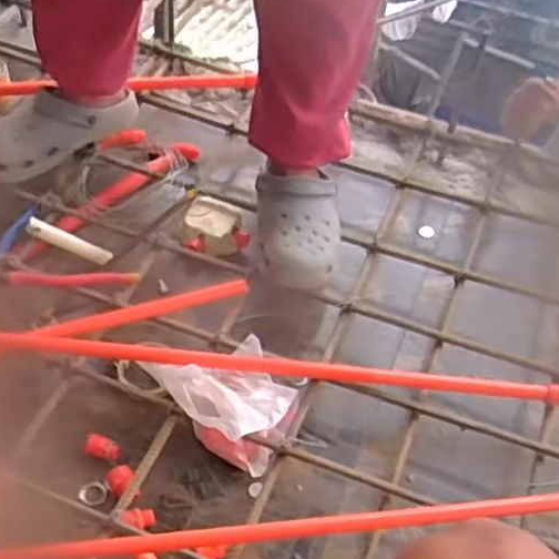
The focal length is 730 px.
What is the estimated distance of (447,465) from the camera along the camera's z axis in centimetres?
101.0

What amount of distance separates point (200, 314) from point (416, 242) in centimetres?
41.1

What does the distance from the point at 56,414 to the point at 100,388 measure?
70mm

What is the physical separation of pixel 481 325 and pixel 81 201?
2.298ft

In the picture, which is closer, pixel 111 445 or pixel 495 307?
pixel 111 445

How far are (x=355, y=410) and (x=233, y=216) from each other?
37.0 cm

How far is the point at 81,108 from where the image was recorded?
1.19 metres

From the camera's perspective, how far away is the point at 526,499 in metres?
0.89

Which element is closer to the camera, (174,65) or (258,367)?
(258,367)

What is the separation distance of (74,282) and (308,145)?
1.308 ft

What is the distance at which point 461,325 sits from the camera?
1.29 meters

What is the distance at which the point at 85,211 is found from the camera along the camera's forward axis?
1177mm

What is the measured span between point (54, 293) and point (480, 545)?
0.80m

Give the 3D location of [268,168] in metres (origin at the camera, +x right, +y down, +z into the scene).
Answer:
(-0.019, -0.165, 1.161)

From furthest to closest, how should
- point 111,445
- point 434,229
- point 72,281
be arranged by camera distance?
point 434,229 → point 72,281 → point 111,445

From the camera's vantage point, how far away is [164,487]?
916mm

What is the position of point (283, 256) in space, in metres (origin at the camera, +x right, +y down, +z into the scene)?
(0.004, -0.029, 1.057)

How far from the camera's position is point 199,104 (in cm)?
144.2

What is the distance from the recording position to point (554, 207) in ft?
4.61

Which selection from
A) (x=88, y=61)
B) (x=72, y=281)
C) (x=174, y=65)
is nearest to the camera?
(x=72, y=281)

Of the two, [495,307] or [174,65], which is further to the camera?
[174,65]

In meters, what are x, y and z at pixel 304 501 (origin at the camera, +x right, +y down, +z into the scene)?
(0.033, 0.291, 0.929)

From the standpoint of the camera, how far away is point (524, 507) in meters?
0.89
